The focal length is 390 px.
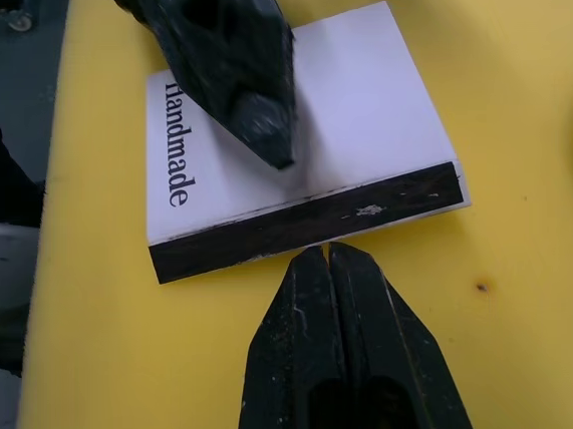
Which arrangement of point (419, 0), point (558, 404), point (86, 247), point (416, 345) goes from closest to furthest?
point (416, 345), point (558, 404), point (86, 247), point (419, 0)

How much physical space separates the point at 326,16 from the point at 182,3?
0.296 ft

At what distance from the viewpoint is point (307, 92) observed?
0.400ft

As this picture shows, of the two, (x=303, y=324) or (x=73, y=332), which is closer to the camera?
(x=303, y=324)

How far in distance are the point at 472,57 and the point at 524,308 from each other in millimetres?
95

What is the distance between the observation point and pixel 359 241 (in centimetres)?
11.0

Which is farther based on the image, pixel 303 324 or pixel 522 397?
pixel 522 397

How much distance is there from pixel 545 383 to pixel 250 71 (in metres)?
0.103

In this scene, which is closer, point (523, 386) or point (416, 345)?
point (416, 345)

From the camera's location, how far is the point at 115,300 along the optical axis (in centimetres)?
11.1

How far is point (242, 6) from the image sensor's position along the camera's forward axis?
8.6 cm

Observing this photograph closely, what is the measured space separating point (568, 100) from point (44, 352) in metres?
0.182

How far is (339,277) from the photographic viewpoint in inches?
3.05

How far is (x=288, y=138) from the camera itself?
0.095m

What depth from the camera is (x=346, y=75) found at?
122 millimetres

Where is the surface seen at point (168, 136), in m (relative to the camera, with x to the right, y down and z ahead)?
(-0.038, -0.025, 0.127)

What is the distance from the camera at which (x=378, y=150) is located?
10.6 cm

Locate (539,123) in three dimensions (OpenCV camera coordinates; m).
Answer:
(0.084, -0.030, 0.127)

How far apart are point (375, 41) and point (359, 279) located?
8.9 centimetres

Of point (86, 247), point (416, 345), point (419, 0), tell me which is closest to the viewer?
point (416, 345)

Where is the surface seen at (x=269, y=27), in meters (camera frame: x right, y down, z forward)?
(-0.004, -0.042, 0.087)

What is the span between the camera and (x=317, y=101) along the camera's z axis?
0.391 ft

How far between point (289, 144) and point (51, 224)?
8.6 centimetres
